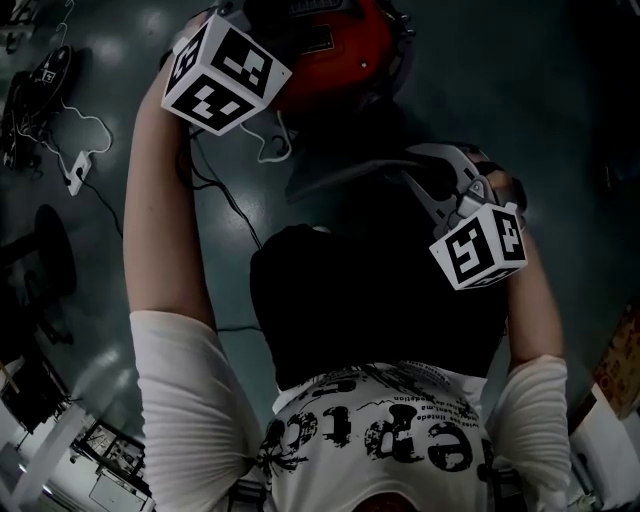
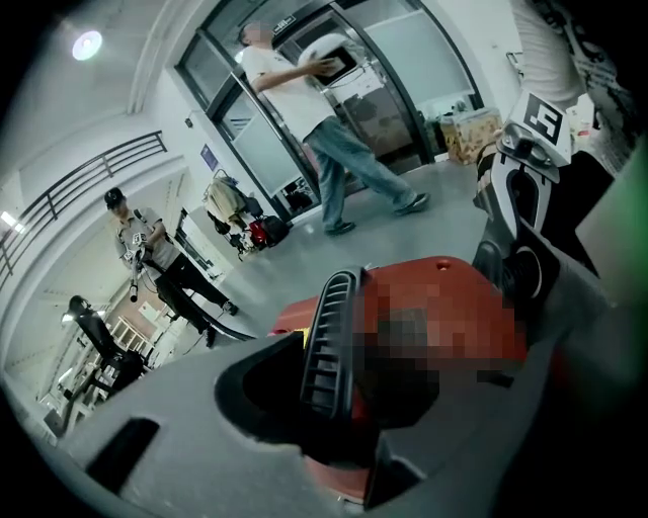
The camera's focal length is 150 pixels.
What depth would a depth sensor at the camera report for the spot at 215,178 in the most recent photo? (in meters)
2.06 m
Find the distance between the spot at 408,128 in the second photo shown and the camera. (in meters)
1.41 m
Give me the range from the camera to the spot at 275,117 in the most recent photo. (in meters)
1.73 m
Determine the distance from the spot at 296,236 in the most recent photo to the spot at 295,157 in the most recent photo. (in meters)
1.21 m
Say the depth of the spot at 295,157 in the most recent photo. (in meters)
2.04 m
